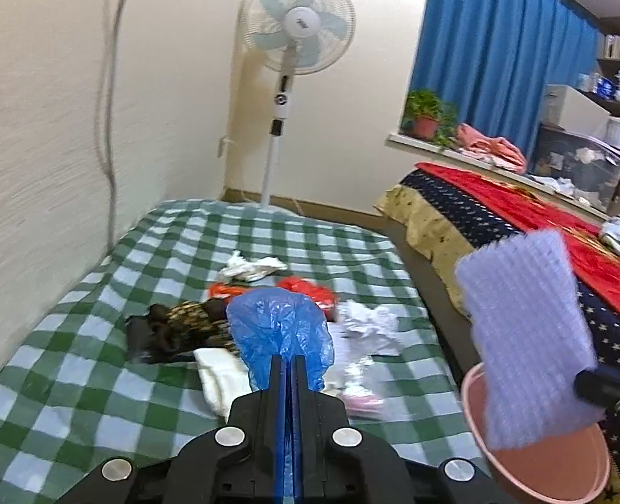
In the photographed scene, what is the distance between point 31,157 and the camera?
25.5 cm

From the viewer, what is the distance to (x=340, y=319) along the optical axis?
0.386m

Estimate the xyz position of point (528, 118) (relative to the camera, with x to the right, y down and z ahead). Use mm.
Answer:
(1622, -1005, 2207)

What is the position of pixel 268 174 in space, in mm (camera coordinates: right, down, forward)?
(-175, -328, 1506)

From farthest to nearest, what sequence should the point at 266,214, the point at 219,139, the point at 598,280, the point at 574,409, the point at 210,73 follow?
the point at 219,139, the point at 210,73, the point at 266,214, the point at 598,280, the point at 574,409

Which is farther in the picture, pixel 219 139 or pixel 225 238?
pixel 219 139

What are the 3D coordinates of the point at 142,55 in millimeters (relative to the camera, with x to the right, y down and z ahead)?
(-246, -303, 449)

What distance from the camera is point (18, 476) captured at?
150mm

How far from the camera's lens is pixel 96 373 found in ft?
0.860

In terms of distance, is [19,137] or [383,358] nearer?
[19,137]

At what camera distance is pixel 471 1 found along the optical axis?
188.3cm

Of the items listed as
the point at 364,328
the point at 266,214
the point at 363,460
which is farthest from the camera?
the point at 266,214

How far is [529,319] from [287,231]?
51.6 cm

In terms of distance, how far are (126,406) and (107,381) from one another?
32 millimetres

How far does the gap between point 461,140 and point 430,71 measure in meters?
0.555

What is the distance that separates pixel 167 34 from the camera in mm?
521

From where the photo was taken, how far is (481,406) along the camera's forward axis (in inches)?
17.50

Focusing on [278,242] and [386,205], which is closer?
[278,242]

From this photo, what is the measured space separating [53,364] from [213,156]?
112.5 cm

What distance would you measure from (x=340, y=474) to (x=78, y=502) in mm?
56

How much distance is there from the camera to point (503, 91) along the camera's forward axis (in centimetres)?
212.7

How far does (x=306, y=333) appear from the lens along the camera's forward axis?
14.2cm

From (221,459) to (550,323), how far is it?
0.687 ft
